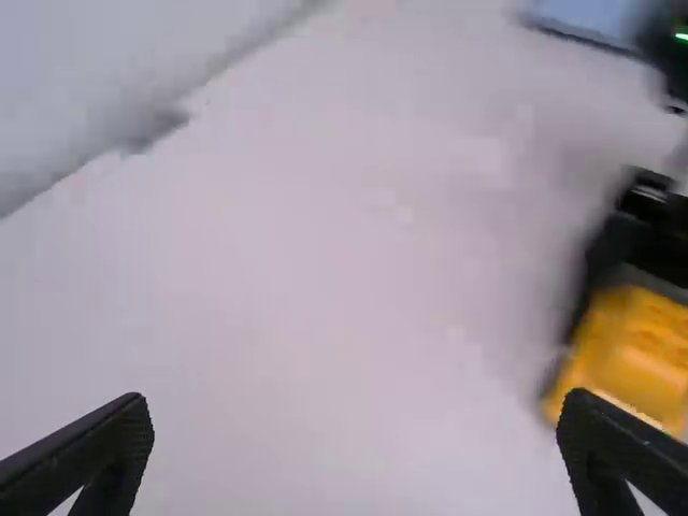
Q1. How far is the spot at (417, 18) away from the spot at (644, 500)? I need it in cm. Digits only.
A1. 46.9

Q2. Distance from the spot at (481, 71) to the spot at (258, 343)? I need it in cm. Digits only.
A2. 32.9

Q3. From this vantage point, how far off is the spot at (258, 343)? I need it in cm. Digits only.
A3. 25.4

Q4. The spot at (386, 149) or the spot at (417, 18): which one is farther away from the camera?
A4. spot at (417, 18)

